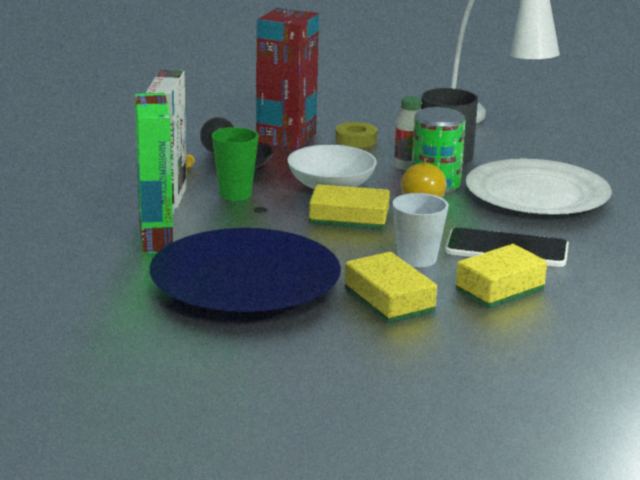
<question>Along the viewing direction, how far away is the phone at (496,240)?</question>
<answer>1.81 metres.</answer>
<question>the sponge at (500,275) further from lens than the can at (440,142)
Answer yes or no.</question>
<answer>No.</answer>
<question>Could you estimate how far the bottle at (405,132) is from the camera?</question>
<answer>2.04 metres.</answer>
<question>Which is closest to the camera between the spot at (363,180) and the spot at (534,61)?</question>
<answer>The spot at (363,180).</answer>
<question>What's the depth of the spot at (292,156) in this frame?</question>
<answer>2.00 metres.</answer>
